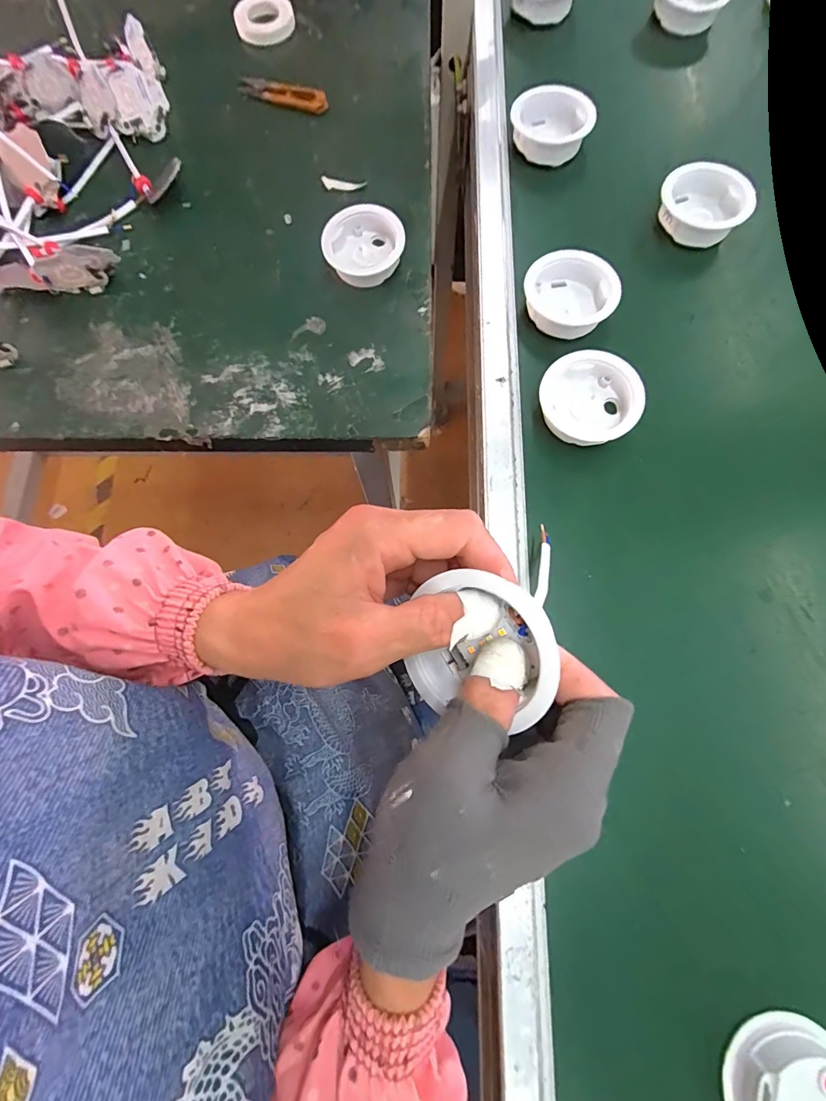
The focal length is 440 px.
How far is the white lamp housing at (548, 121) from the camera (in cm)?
39.8
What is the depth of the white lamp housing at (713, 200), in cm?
37.4
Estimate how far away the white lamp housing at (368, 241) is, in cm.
39.7
